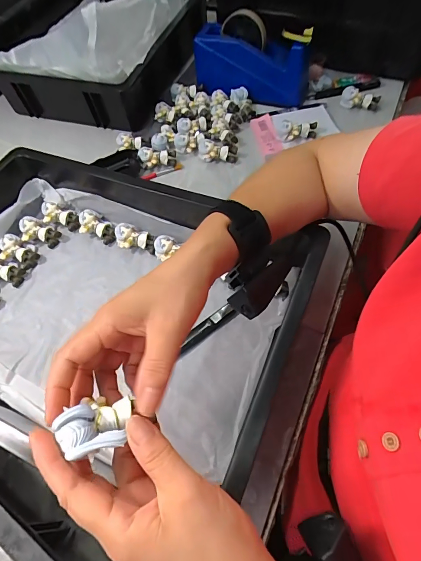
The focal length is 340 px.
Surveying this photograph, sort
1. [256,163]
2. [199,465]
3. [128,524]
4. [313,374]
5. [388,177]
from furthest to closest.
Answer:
[256,163] → [313,374] → [199,465] → [388,177] → [128,524]

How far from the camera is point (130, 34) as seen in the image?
545 millimetres

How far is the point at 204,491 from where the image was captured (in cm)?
18.9

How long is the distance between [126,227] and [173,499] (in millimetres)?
359

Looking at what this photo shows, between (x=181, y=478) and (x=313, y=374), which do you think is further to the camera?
(x=313, y=374)

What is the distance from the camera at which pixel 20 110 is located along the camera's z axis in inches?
24.45

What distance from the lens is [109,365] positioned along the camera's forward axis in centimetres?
26.2

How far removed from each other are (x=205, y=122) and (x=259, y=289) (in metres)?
0.379

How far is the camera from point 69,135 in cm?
62.7

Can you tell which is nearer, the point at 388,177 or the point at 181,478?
the point at 181,478

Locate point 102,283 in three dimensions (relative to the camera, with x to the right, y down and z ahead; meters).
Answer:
(-0.146, 0.004, 0.455)

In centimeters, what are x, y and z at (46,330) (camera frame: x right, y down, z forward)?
(-20.5, 6.3, 42.2)

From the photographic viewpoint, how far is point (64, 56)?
26.31 inches

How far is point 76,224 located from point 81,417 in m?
0.350

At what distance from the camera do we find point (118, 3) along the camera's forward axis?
474mm

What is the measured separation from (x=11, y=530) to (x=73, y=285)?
0.916ft

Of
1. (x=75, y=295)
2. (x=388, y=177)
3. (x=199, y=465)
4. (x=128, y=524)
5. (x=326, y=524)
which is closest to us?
(x=128, y=524)

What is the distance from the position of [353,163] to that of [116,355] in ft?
0.915

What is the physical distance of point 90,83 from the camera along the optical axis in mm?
525

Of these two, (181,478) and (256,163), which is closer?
(181,478)

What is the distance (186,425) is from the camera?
0.347 m

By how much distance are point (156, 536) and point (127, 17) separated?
62.6 cm

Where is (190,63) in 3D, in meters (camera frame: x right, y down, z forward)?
(-0.037, -0.404, 0.629)
